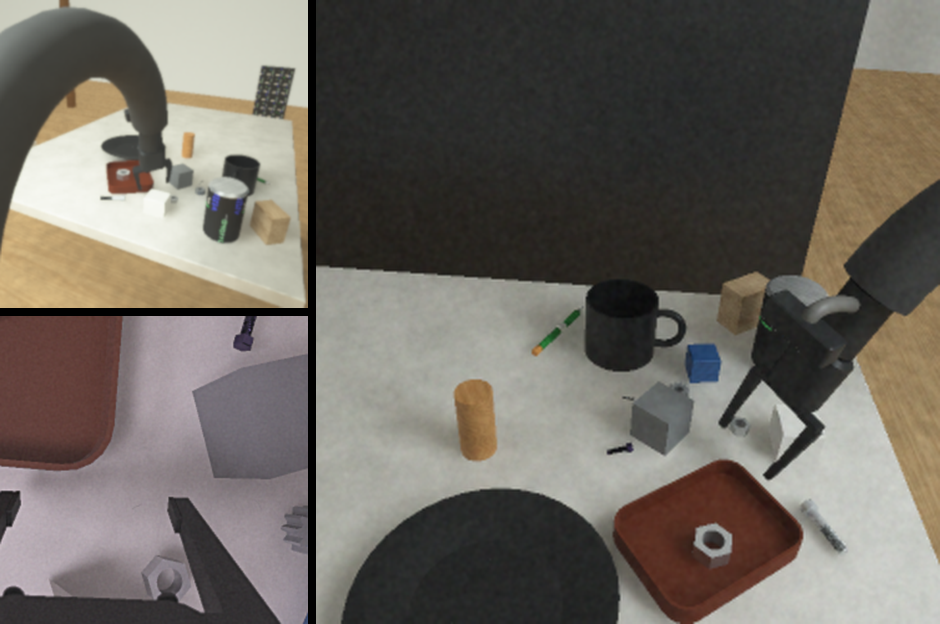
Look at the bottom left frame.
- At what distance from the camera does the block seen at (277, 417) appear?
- 0.17 meters
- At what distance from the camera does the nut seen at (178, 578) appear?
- 0.20 meters
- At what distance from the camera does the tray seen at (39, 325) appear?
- 0.18 meters
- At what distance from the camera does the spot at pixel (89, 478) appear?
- 0.19 meters
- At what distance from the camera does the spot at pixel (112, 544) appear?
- 0.20 meters
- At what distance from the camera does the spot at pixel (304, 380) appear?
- 0.18 meters
